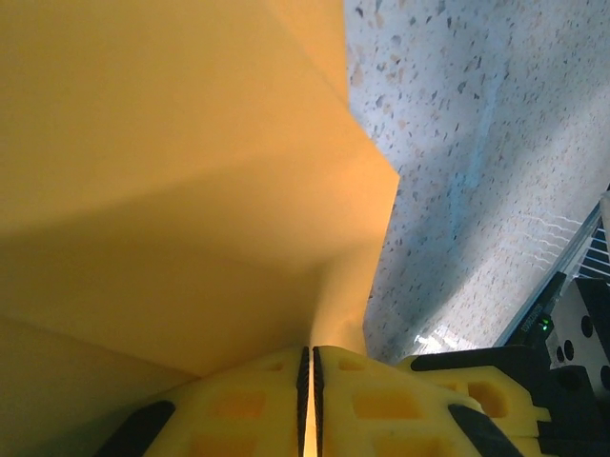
Who is nearer to the camera, the spot at pixel column 385, row 147 or the spot at pixel column 292, row 125? The spot at pixel column 292, row 125
Between the spot at pixel column 595, row 41 and the spot at pixel column 332, row 25, which is further from where the shot was taken? The spot at pixel column 595, row 41
Is the spot at pixel column 383, row 149 further away from the camera than the spot at pixel column 457, row 346? No
How far away from the viewer does the spot at pixel column 332, row 139 sit? Roughly is fine. 7 cm
